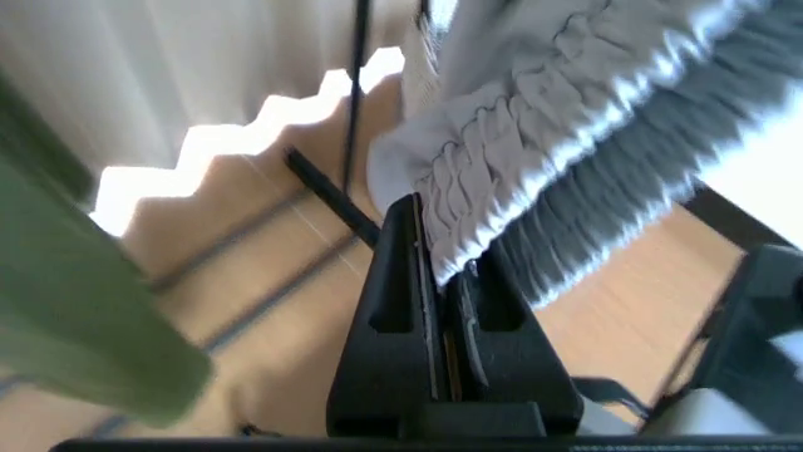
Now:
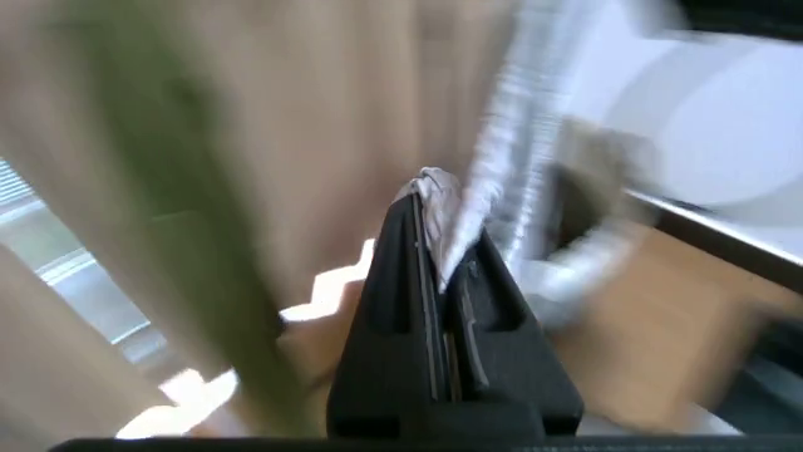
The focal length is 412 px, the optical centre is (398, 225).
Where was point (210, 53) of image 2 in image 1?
out of view
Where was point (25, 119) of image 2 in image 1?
out of view
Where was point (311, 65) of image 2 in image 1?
out of view
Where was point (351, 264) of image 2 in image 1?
[205, 122]
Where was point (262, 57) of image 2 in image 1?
out of view
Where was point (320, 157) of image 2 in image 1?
out of view
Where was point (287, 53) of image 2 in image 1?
out of view
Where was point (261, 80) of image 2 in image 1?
out of view
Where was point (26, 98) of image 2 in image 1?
out of view
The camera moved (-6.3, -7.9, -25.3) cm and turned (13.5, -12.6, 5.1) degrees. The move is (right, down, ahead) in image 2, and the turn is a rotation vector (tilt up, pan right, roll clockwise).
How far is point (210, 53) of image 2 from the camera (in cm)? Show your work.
In image 1: out of view, so can't triangulate
Depth by eye ≈ 60.7 cm
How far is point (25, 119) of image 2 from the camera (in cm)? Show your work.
In image 1: out of view, so can't triangulate
Depth by eye ≈ 50.8 cm
